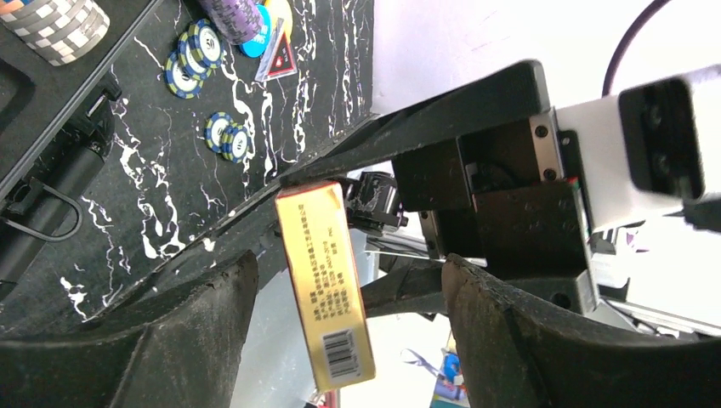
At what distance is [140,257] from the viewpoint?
12.26 inches

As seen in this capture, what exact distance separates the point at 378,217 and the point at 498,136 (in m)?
0.324

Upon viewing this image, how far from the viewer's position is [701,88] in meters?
0.118

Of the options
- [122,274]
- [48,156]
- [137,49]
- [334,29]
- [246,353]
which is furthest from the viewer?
[334,29]

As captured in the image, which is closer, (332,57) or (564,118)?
(564,118)

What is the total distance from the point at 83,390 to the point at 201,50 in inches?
12.25

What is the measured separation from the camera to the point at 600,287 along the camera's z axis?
17.25 inches

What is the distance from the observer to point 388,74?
73.3 cm

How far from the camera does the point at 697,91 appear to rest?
0.118 metres

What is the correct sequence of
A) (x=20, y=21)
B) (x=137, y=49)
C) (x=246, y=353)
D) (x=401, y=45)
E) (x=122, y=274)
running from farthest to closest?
(x=401, y=45)
(x=246, y=353)
(x=122, y=274)
(x=137, y=49)
(x=20, y=21)

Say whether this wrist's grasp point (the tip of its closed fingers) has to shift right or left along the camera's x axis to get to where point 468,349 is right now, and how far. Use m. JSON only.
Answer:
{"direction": "right", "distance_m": 0.036}

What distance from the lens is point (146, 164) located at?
0.297 m

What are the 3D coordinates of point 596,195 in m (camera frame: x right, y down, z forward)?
(0.108, -0.006, 0.162)

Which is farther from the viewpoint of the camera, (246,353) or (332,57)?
(332,57)

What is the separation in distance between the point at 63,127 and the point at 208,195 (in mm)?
179

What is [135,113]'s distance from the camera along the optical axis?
27.8 cm

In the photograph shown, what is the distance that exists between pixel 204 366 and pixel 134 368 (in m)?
0.032

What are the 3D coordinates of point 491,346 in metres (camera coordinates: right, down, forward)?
(0.034, 0.034, 0.090)

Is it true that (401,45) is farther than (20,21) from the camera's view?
Yes

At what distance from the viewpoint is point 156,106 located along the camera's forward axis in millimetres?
294

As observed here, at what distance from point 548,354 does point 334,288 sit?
0.221 ft

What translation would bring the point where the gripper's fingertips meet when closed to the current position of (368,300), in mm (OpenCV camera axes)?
(10, 29, 36)

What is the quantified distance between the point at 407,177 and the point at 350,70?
452 millimetres

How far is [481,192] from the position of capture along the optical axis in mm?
189

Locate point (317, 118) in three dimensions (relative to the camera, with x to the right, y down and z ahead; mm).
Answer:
(-54, -131, 544)

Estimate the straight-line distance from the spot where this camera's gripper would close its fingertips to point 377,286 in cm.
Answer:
5.8

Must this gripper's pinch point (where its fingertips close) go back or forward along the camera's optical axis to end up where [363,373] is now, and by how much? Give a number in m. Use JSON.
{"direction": "back", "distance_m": 0.027}
